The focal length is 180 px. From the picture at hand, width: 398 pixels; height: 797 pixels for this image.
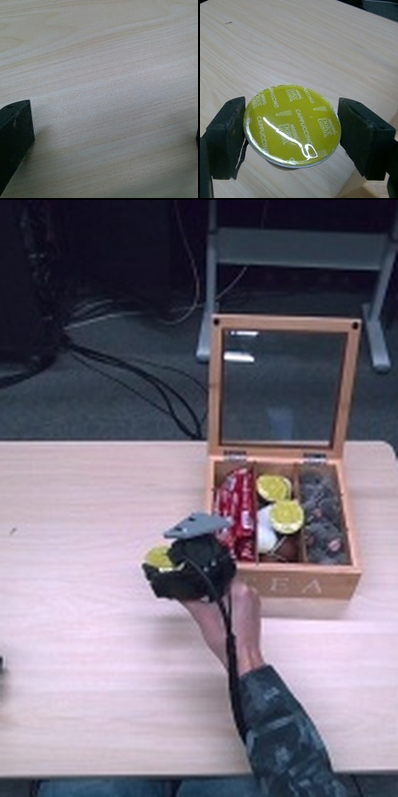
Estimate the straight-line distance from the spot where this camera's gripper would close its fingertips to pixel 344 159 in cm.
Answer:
12.0

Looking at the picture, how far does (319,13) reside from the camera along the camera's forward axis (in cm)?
37.9

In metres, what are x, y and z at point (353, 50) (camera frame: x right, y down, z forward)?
(0.091, -0.081, 0.314)

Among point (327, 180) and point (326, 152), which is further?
point (327, 180)

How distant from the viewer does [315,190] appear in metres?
0.181

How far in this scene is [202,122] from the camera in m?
0.211

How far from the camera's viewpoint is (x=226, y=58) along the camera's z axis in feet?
0.919

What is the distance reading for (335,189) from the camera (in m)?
0.184

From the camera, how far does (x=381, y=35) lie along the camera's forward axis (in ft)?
1.136

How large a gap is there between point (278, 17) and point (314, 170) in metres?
0.299

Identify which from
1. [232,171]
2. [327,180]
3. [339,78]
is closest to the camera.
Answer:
[232,171]

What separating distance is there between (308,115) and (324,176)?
0.421 feet

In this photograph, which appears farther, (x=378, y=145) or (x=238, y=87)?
(x=238, y=87)

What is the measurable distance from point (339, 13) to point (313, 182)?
33.6 cm

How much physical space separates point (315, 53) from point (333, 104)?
103 millimetres

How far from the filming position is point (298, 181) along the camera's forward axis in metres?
0.184

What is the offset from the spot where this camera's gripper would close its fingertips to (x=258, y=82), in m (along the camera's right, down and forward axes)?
(-0.053, -0.030, 0.143)

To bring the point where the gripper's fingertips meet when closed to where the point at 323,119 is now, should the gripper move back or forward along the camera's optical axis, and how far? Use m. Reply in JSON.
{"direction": "back", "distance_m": 0.026}

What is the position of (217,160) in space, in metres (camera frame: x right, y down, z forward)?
(-0.031, 0.024, 0.066)

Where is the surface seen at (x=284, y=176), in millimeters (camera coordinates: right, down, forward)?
(-15, 81, 185)

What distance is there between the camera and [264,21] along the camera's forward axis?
34.9 centimetres

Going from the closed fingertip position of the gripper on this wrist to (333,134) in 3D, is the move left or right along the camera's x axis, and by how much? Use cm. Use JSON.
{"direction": "right", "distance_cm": 2.0}

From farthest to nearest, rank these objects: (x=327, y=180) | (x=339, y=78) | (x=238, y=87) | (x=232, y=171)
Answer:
(x=339, y=78), (x=238, y=87), (x=327, y=180), (x=232, y=171)

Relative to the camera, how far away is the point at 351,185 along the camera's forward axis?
0.142 meters

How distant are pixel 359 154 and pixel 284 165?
0.033 m

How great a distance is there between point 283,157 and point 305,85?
19.4cm
